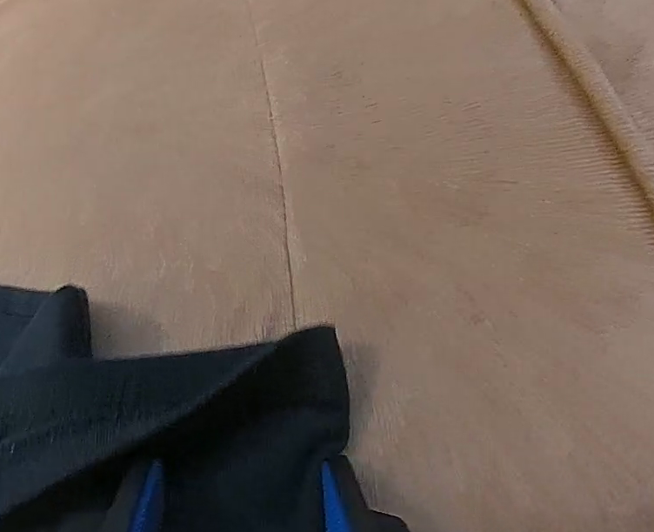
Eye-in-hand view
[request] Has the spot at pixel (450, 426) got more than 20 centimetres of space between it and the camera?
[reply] No.
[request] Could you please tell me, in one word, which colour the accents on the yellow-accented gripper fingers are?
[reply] Blue
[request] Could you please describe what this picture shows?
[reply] A dark piece of fabric lies at the lower left on a soft, plush-looking cloth with a seam running through it, and parts of a gripper show at the bottom edge.
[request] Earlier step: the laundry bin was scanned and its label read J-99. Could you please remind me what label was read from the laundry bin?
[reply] The laundry bin's label read J-99.
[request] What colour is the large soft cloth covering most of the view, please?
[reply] Tan or pinkish beige
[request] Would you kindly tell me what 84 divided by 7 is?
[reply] 84 divided by 7 is 12.
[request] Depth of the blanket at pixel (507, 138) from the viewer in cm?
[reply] 15.3 centimetres.
